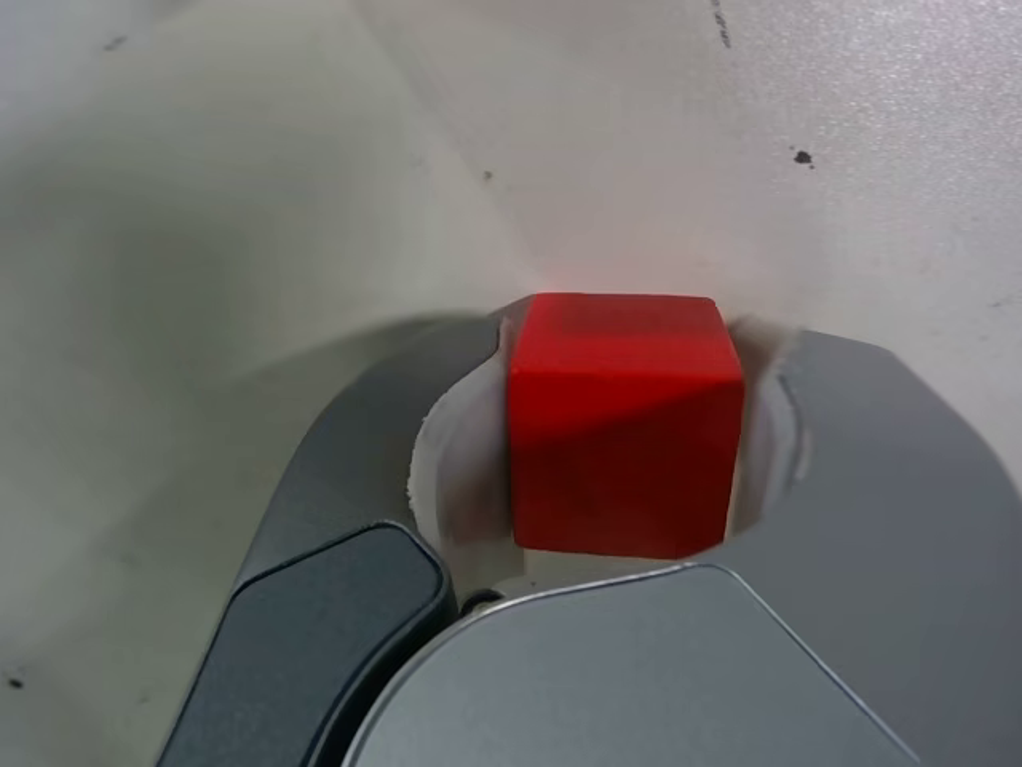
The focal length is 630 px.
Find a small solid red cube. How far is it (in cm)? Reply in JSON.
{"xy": [626, 387], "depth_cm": 10.3}
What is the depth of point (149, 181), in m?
0.14
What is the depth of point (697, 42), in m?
0.11
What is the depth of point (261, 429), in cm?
17.2
